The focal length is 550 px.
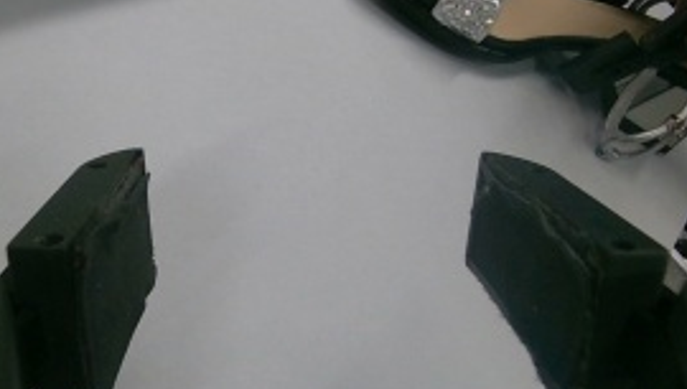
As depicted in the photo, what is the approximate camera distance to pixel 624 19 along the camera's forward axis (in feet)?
1.116

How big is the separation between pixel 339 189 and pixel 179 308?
3.21 inches

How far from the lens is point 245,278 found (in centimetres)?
17.6

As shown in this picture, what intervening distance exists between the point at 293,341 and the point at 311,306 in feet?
0.047

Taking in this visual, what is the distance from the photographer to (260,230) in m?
0.188

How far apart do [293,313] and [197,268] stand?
0.035m

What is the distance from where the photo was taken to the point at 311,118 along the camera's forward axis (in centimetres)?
22.7

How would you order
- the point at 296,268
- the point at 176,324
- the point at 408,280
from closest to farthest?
the point at 176,324, the point at 296,268, the point at 408,280

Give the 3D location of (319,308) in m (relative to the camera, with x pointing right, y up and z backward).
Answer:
(-0.009, -0.038, -0.186)

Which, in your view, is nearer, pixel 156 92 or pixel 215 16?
pixel 156 92

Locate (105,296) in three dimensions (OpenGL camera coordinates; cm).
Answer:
(-3.5, -1.5, -7.7)

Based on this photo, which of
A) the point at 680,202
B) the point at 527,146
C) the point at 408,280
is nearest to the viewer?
the point at 408,280

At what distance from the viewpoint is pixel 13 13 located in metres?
0.177

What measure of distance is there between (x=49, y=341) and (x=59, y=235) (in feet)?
0.048

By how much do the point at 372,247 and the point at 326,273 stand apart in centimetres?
2.4

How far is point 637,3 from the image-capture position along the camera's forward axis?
13.88 inches

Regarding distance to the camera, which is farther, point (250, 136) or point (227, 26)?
point (227, 26)

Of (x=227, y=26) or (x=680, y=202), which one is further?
(x=680, y=202)

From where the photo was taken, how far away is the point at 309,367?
17.3cm

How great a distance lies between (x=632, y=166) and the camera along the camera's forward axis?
1.139 ft

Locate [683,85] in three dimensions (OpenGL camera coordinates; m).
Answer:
(0.186, 0.060, -0.329)

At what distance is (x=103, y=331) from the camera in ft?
0.251

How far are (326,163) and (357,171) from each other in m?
0.014
